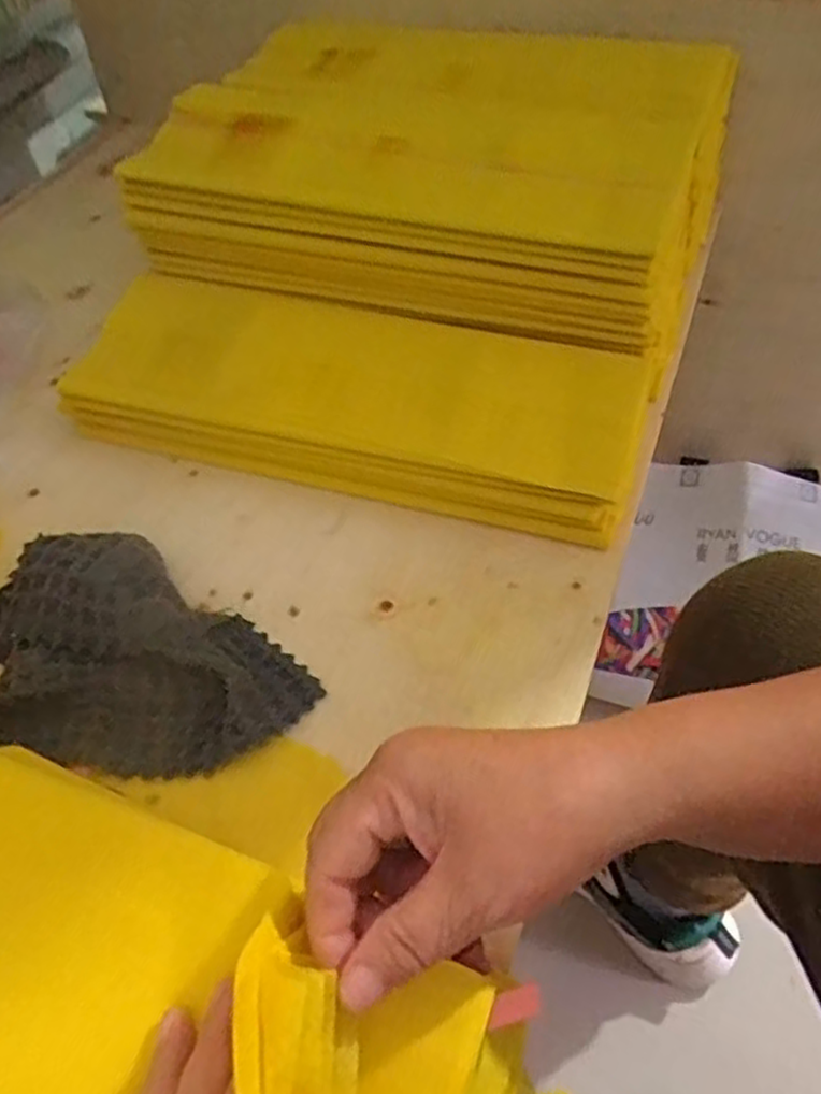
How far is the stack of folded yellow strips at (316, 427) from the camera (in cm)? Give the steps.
Opposite edges: (87, 350), (635, 464)
Actual size: about 36.2 cm
Size in the image = sqrt((635 - 87)^2 + (464 - 350)^2) = 560 px
Focal length: about 790 px
Distance = focal length * actual size / size in the image = 790 * 36.2 / 560 = 51.1 cm
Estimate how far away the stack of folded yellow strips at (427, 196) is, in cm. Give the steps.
Opposite edges: (172, 106), (713, 216)
Actual size: about 39.3 cm
Size in the image = sqrt((713 - 172)^2 + (216 - 106)^2) = 552 px
Distance = focal length * actual size / size in the image = 790 * 39.3 / 552 = 56.2 cm
